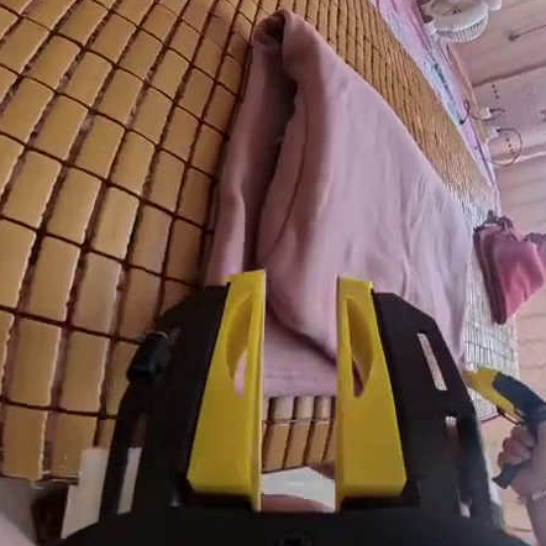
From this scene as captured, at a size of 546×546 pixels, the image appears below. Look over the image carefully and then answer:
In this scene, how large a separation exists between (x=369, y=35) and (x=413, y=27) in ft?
1.643

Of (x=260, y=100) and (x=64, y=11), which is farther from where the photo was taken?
(x=260, y=100)

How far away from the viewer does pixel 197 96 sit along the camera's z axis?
24.5cm

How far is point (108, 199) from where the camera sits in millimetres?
187

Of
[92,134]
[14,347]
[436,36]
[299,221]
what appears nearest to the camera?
[14,347]

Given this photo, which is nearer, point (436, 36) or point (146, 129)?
point (146, 129)

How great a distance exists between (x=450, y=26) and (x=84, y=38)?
1278mm

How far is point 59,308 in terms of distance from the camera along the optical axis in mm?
159

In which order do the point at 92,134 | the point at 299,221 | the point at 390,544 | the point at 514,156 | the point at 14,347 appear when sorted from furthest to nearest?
1. the point at 514,156
2. the point at 299,221
3. the point at 92,134
4. the point at 14,347
5. the point at 390,544

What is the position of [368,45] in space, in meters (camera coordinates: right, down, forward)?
(0.167, -0.421, 0.544)

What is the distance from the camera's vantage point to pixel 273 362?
0.221 m

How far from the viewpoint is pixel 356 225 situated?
281mm

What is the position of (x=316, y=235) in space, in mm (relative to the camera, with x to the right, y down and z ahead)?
(29, -25, 228)

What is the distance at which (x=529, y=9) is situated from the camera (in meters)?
1.258

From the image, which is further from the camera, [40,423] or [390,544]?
[40,423]

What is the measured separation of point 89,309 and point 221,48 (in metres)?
0.243

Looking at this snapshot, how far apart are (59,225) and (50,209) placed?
1.0 cm

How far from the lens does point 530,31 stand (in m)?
1.373

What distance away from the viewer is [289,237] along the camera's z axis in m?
0.223

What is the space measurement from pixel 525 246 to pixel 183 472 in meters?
1.037

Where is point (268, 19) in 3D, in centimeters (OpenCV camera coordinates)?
(-0.9, -24.2, 28.2)

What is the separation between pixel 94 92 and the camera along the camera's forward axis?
0.610 feet

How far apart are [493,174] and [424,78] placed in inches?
31.03
